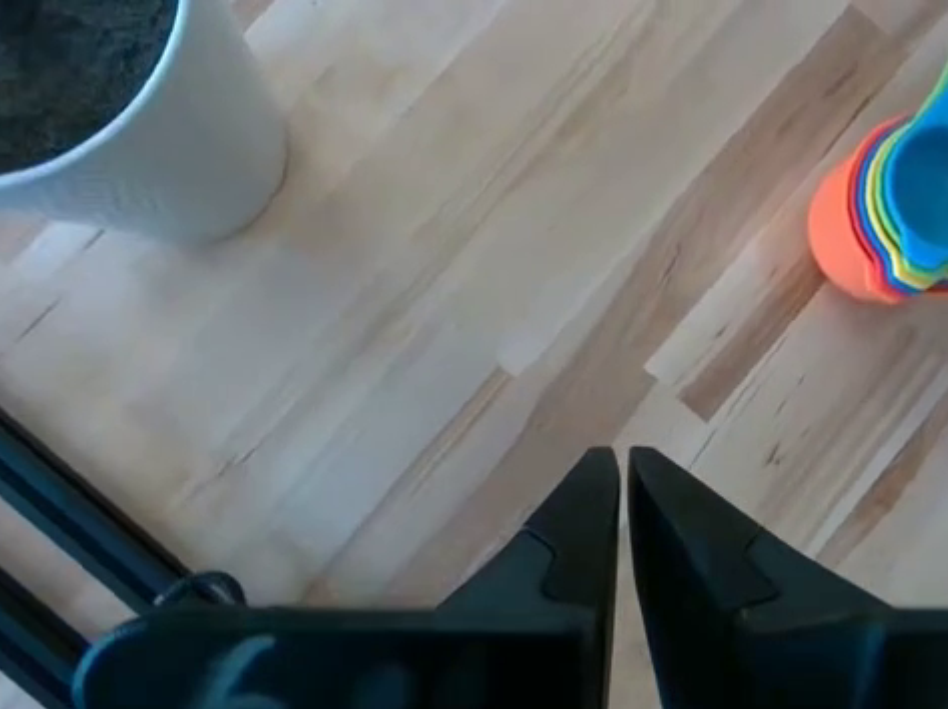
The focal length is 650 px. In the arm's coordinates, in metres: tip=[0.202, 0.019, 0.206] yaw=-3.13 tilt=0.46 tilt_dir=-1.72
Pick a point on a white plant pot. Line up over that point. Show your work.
White plant pot: pixel (83, 111)
Going straight down, the gripper lands at: (555, 449)
Error right in the image ~ -0.161 m
Error up in the image ~ 0.112 m
Image right, in the arm's axes = (cos(yaw), sin(yaw)) = (cos(-3.13), sin(-3.13)) = (-1.000, -0.012)
Image up, in the arm's axes = (-sin(yaw), cos(yaw)) = (0.012, -1.000)
Move = error right * image right + error up * image up = -0.161 * (-1.000, -0.012) + 0.112 * (0.012, -1.000) = (0.162, -0.110) m
Target = tip + move = (0.202, 0.019) + (0.162, -0.110) = (0.364, -0.091) m
Distance to move = sqrt(0.162**2 + (-0.110)**2) = 0.196 m
Already lined up (within 0.02 m)? 0.196 >= 0.02, so no
